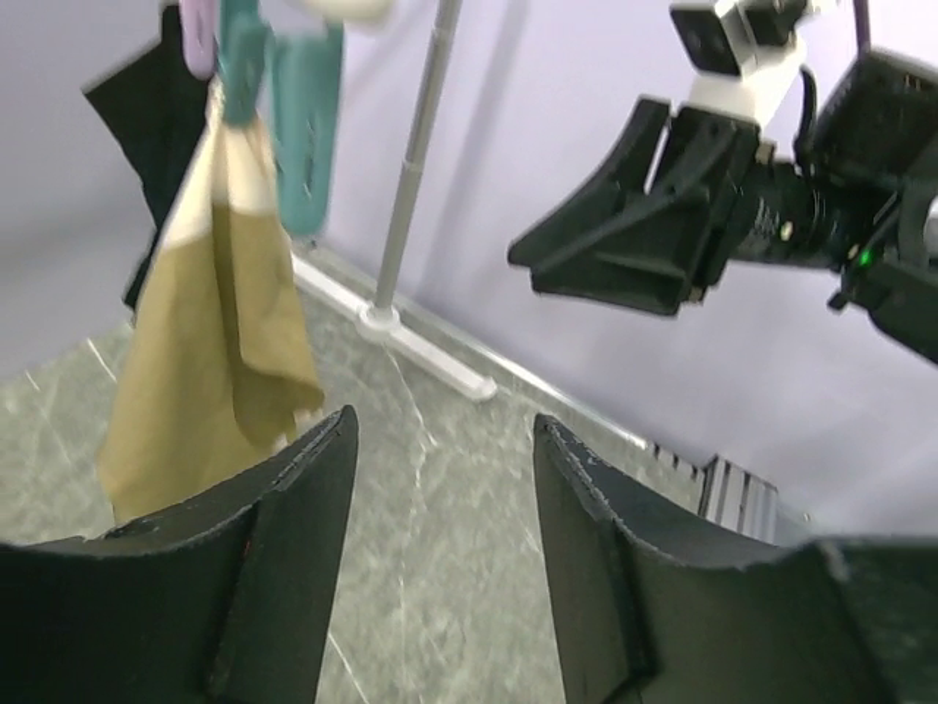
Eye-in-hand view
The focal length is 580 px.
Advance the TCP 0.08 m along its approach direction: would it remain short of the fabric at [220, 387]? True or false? True.
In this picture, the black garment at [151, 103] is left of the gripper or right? left
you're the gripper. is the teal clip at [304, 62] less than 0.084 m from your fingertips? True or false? False.
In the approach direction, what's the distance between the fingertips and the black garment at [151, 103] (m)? 0.264
